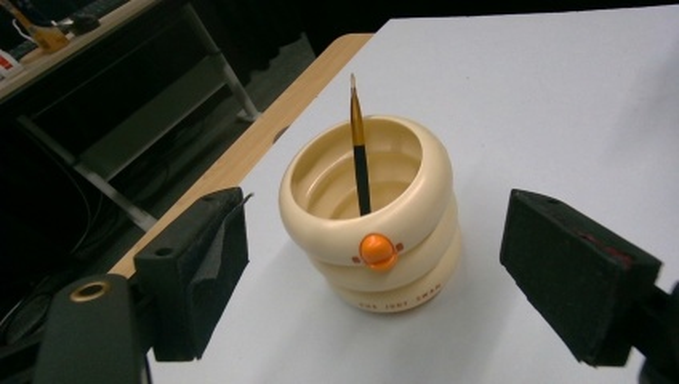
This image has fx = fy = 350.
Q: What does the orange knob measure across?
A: Close to 0.7 inches.
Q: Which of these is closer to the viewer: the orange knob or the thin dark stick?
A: It's the orange knob.
